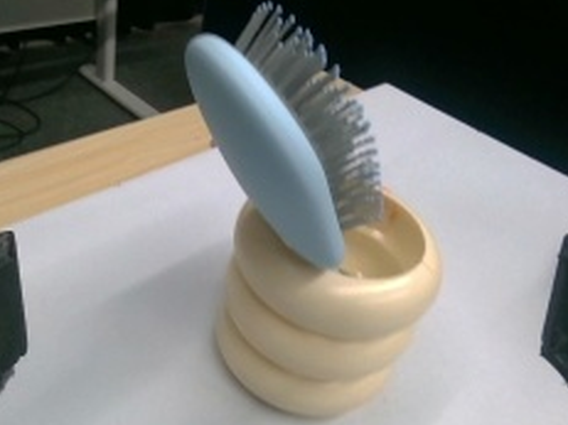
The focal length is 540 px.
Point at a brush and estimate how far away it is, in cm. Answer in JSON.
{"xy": [284, 116], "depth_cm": 15.6}
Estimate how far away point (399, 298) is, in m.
0.233
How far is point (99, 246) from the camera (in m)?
0.356
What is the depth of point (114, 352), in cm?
29.6
